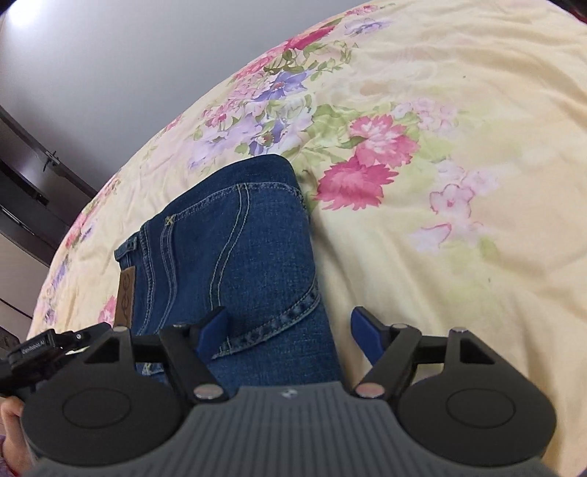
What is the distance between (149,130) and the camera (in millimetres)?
1818

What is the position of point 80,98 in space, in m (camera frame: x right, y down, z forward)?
(-1.668, -1.183, 1.454)

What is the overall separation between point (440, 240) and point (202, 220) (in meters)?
0.18

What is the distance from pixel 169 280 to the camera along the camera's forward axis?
0.22m

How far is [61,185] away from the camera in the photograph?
183.8cm

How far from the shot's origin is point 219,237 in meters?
0.20

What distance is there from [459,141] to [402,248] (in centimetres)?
10.6

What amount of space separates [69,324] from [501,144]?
739 mm

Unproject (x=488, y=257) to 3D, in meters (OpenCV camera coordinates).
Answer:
(0.111, 0.006, 0.125)

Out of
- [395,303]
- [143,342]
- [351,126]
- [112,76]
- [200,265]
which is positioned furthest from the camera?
[112,76]

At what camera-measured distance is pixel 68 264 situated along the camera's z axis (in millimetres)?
623

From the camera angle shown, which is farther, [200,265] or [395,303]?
[200,265]

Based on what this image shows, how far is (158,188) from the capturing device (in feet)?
1.50

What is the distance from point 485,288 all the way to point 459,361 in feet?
0.25

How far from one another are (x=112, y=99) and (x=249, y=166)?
2.13 metres

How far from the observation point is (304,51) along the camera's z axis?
409 millimetres

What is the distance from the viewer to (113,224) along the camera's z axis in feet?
1.71

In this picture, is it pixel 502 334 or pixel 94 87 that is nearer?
pixel 502 334

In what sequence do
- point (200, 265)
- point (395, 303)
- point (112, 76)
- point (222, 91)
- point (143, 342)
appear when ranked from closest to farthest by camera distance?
point (143, 342), point (395, 303), point (200, 265), point (222, 91), point (112, 76)

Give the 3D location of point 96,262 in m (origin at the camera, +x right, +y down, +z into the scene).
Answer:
(-0.411, 0.034, 0.478)

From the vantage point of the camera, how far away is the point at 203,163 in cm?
38.2

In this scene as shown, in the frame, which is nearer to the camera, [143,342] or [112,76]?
[143,342]

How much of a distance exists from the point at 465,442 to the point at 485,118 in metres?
0.23
